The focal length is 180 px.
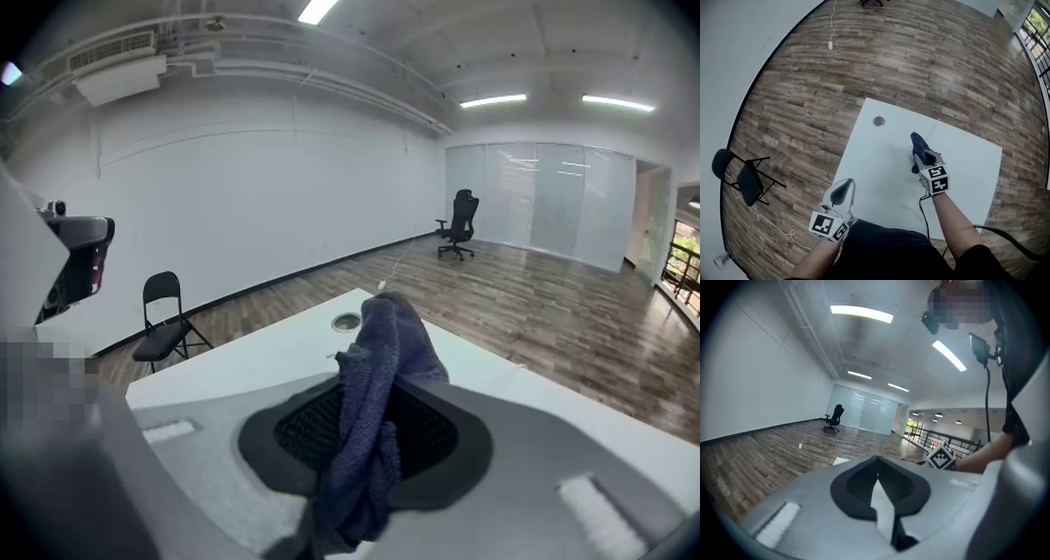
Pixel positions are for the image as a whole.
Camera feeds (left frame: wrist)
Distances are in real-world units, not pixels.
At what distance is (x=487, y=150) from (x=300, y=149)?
3.795 meters

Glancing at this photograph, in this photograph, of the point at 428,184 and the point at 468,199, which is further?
the point at 428,184

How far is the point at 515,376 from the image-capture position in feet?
0.581

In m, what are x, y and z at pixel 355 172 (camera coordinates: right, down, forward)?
(0.075, -1.798, 2.819)

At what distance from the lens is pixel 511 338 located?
3.391ft

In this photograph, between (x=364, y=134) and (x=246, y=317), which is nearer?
(x=246, y=317)

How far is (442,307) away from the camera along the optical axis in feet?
5.131

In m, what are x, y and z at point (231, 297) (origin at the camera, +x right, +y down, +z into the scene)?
(-1.656, 0.239, 2.340)

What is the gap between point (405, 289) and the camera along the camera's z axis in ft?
6.513

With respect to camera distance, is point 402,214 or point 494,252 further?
point 402,214

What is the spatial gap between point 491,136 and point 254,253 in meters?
5.031

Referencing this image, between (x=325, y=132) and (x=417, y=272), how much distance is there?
8.220 ft

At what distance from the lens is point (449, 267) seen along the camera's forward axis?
236.0 centimetres

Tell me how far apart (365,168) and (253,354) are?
10.946 feet

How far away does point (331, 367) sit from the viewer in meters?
0.267

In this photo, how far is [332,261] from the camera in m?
3.053

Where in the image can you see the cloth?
[382, 355]

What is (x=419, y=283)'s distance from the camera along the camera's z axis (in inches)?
81.42
